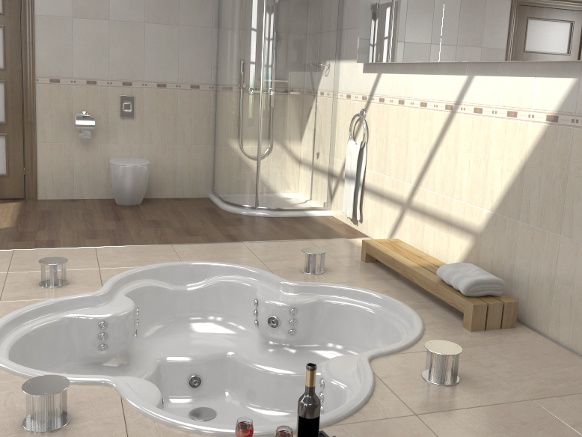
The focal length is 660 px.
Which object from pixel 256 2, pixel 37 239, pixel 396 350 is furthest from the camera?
pixel 256 2

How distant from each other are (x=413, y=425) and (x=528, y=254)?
1368mm

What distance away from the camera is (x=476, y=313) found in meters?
3.21

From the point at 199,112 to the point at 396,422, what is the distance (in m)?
4.31

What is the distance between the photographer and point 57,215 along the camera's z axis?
527cm

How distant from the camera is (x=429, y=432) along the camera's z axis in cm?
229

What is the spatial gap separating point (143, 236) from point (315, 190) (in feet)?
5.34

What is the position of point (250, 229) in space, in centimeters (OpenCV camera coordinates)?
(-31, 8, 512)

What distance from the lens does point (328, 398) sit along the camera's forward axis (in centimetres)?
278

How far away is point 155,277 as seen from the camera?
3.99 meters

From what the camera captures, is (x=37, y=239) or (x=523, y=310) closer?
(x=523, y=310)

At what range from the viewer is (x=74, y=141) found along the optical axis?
5.82m

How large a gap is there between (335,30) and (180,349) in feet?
9.85

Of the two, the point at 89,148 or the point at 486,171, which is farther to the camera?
the point at 89,148

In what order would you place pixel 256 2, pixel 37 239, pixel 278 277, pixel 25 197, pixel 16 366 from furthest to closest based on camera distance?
pixel 25 197, pixel 256 2, pixel 37 239, pixel 278 277, pixel 16 366

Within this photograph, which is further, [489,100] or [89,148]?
[89,148]

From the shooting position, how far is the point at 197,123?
6.13 metres

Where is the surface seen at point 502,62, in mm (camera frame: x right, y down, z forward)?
(1116, -824, 3480)

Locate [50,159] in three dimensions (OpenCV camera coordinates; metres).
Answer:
(-2.10, -0.52, 5.79)

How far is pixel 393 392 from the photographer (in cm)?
257

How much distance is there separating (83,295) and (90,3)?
3.21 metres

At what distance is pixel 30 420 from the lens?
2222mm

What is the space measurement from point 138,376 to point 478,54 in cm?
247
